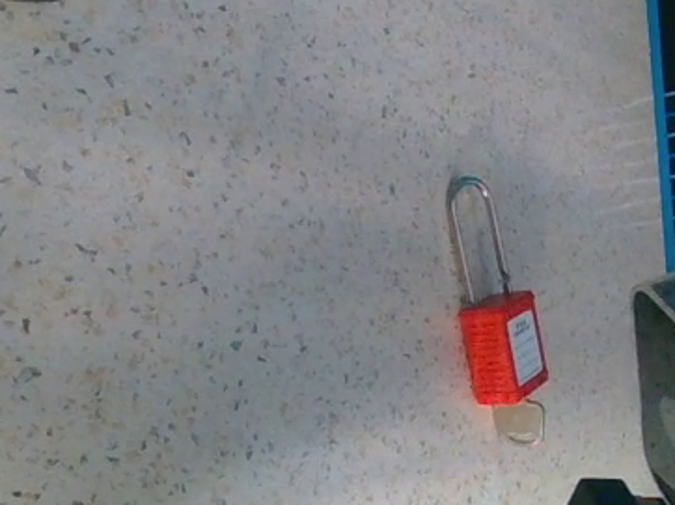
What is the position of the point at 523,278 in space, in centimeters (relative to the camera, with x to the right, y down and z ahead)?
(9.8, 1.5, 39.7)

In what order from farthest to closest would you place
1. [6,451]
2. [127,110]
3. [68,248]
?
[127,110] > [68,248] > [6,451]

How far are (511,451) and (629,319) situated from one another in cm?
20.6

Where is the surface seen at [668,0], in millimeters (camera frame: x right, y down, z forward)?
(292, -222, 694)

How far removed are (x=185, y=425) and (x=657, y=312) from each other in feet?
0.47

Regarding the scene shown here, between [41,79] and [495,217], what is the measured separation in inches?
9.01

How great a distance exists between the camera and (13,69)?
176mm

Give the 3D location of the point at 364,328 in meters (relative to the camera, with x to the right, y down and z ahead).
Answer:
(0.010, 0.030, 0.280)

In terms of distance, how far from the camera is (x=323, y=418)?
10.03 inches

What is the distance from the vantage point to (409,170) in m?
0.32

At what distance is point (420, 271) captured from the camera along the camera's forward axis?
31.6cm

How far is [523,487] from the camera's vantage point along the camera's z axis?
1.219 feet

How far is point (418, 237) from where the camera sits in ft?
1.04

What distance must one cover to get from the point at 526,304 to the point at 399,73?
121 millimetres

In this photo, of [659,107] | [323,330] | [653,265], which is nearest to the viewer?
[323,330]

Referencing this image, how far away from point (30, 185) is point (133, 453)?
0.08m

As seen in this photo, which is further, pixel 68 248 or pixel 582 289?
pixel 582 289

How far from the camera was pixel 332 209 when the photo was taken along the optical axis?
27.2 cm

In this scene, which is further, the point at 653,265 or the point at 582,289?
the point at 653,265

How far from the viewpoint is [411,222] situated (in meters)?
0.31

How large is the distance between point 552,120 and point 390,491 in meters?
0.26

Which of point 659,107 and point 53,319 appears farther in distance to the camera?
point 659,107

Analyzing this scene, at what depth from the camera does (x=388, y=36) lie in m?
0.32
